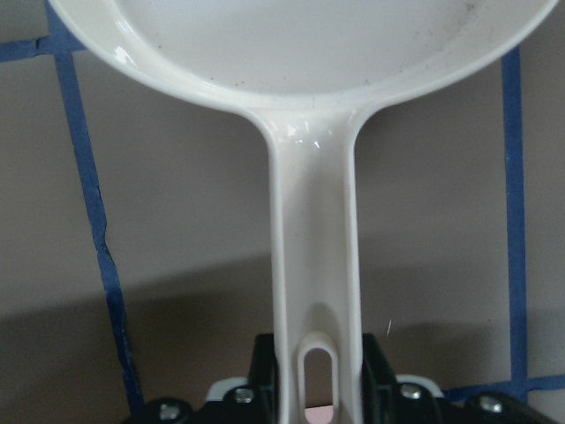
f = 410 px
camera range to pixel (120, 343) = 24.7cm.
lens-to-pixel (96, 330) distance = 24.7cm.
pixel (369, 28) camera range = 19.6cm.
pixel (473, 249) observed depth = 23.5cm.
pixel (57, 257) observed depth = 24.0cm.
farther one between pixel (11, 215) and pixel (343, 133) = Pixel (11, 215).
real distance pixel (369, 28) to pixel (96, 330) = 22.7cm.
